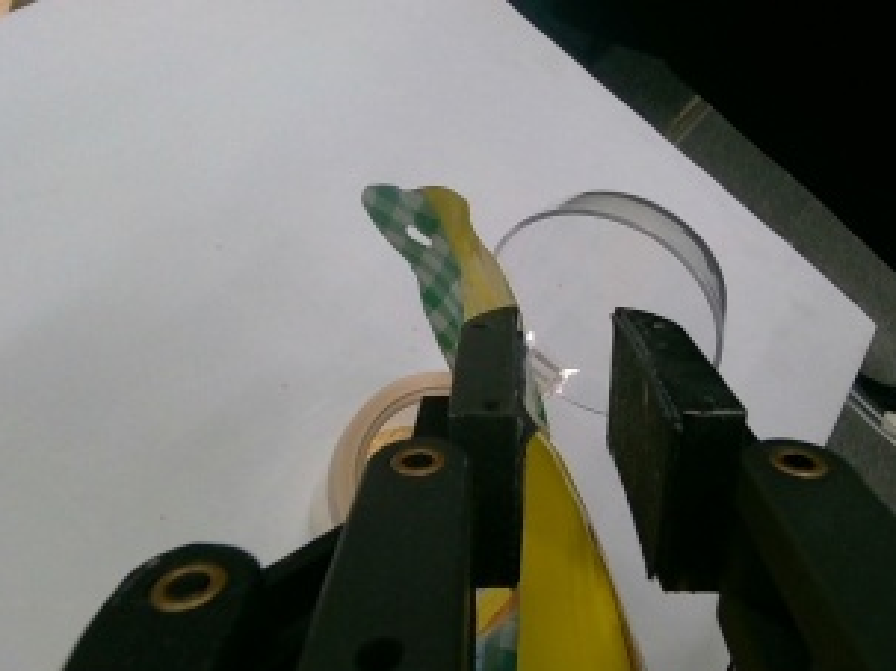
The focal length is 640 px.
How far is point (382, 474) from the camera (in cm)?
7.2
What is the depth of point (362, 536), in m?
0.063
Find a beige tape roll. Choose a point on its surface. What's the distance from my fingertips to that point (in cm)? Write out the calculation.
Where the fingertips would meet: pixel (559, 366), depth ~ 11.2 cm
Beige tape roll: pixel (382, 421), depth ~ 22.5 cm
Ahead = object depth - fingertip depth = 22.5 - 11.2 = 11.3 cm
Right of the fingertips ~ -5.2 cm
Down from the fingertips ~ 2.1 cm
Distance = sqrt(ahead**2 + right**2 + down**2) = sqrt(11.3**2 + (-5.2)**2 + 2.1**2) = 12.6 cm
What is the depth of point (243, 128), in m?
0.352
